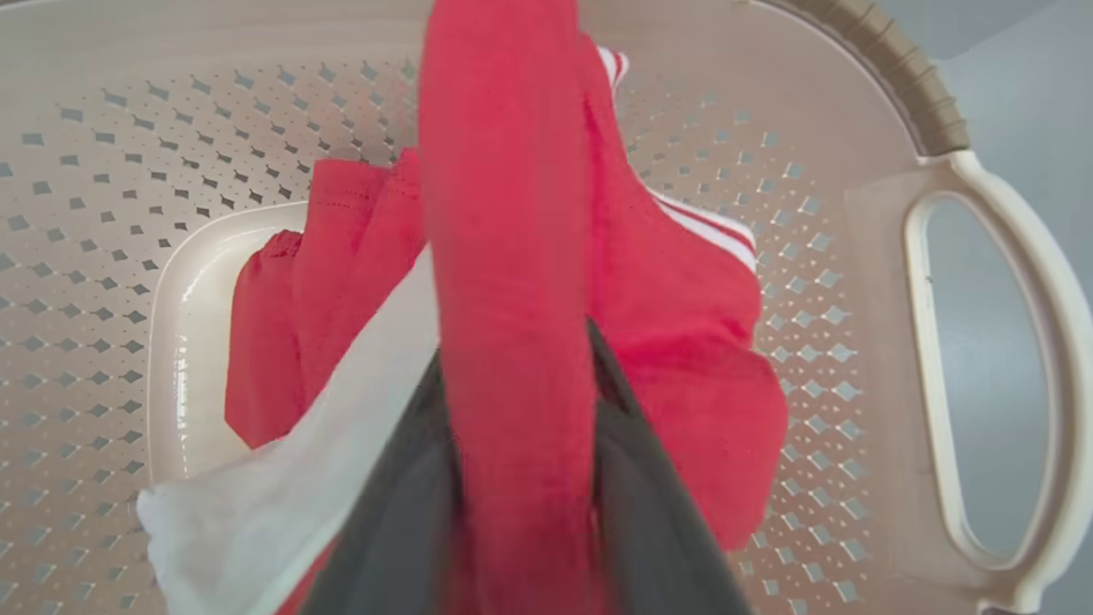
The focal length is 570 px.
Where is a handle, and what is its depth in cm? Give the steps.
Position in the image: (1019, 577)
Edge pixels: (983, 168), (1044, 588)
Size in the image = √((1044 - 983)² + (588 - 168)²) = 424 px
True size ≈ 8.7 cm
Depth = focal length · true size / size in the image = 570 · 8.7 / 424 = 11.7 cm
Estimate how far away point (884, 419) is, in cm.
14.0
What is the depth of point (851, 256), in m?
0.146
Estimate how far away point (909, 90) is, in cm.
12.2
